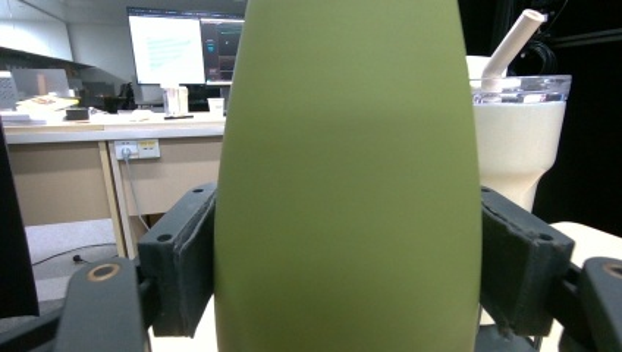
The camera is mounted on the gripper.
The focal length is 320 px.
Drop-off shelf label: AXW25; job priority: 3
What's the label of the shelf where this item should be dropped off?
AXW25
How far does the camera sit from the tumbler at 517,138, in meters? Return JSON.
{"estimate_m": 0.219}
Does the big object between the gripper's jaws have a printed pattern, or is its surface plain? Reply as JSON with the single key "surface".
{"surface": "plain"}
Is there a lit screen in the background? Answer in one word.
Yes
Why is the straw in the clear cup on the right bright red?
It isn't red; it's whitish.
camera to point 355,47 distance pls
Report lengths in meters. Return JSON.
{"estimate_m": 0.063}
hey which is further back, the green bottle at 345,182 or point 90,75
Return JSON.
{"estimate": "point 90,75"}
